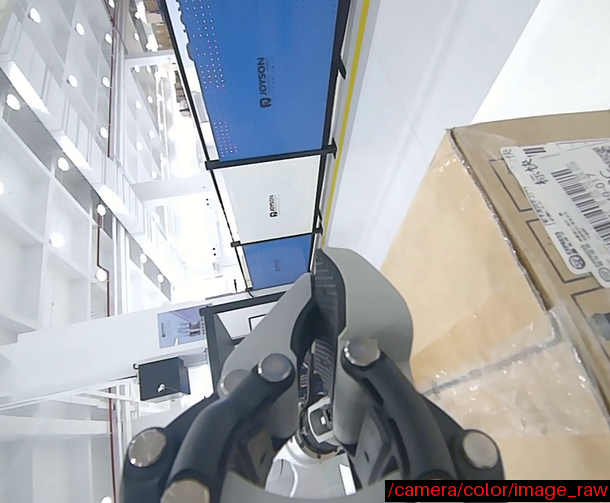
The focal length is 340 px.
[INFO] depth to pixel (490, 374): 17.4 cm.
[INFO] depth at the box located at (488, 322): 16.9 cm.
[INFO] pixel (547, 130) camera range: 17.9 cm.
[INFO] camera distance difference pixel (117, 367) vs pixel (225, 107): 110.4 cm.
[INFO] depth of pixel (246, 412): 7.4 cm.
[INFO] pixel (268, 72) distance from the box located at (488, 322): 240.9 cm.
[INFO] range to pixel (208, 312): 94.1 cm.
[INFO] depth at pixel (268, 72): 224.0 cm.
